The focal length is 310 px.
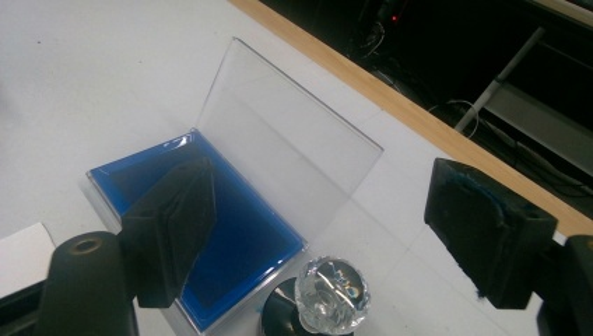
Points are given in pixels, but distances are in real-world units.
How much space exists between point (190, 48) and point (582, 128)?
5.290ft

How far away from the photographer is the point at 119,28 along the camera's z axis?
0.359 metres

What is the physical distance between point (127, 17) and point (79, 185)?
0.884ft

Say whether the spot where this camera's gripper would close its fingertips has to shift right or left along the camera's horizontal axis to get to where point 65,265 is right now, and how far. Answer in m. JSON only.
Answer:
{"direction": "left", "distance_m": 0.051}

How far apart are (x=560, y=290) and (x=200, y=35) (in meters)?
0.426

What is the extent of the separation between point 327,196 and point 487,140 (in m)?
1.713

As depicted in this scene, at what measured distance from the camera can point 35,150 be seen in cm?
22.4

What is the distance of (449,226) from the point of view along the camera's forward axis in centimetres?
8.8

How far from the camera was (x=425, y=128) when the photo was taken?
1.351 ft

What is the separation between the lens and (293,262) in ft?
0.700

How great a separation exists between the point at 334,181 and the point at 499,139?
1.797 meters

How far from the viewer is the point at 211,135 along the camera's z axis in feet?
0.865

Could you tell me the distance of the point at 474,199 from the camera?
0.256ft

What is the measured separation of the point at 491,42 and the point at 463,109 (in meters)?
0.335

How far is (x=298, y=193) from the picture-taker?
0.767 feet

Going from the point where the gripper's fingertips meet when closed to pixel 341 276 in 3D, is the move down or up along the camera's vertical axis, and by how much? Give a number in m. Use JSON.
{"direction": "down", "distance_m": 0.042}

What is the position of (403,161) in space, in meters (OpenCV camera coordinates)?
(0.113, -0.006, 0.321)

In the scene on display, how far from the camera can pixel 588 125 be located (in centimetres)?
125.6

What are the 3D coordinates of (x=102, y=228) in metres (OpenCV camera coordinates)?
(-0.126, 0.040, 0.198)

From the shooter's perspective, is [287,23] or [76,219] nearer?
[76,219]

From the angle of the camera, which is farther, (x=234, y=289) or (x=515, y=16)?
(x=515, y=16)

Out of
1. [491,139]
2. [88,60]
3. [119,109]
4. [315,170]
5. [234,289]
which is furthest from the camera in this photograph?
[491,139]

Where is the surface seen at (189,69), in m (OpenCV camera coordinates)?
(-0.119, -0.110, 0.339)

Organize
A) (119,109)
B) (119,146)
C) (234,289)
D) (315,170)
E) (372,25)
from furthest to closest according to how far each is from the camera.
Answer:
1. (372,25)
2. (119,109)
3. (119,146)
4. (315,170)
5. (234,289)

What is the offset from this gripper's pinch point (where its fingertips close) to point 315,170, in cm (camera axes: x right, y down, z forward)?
(0.5, -0.5, 10.0)

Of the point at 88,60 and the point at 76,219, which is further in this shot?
the point at 88,60

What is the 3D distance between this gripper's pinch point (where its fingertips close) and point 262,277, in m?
0.100
